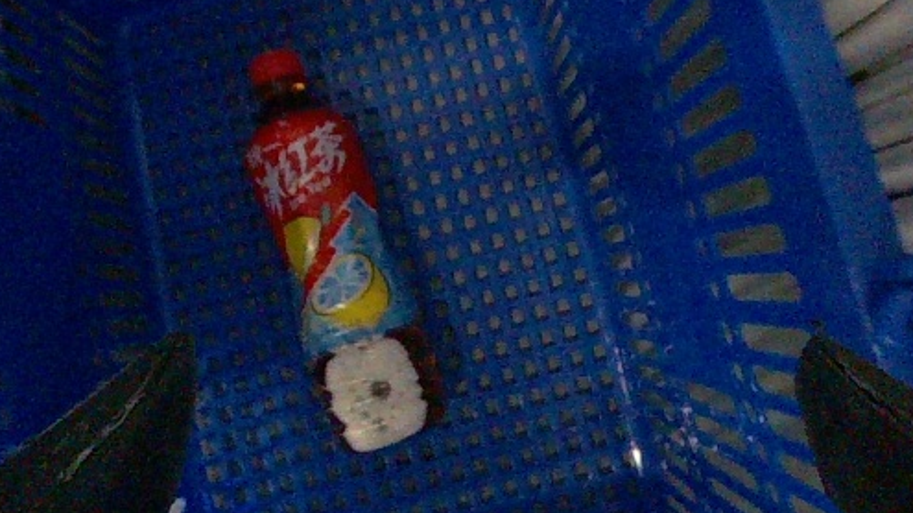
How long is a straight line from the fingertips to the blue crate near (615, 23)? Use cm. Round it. 25 centimetres
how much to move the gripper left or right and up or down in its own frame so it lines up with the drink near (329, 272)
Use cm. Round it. left 6 centimetres, down 15 centimetres
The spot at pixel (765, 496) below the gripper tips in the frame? yes
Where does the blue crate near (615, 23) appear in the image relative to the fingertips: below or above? above
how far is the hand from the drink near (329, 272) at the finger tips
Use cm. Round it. 28 centimetres
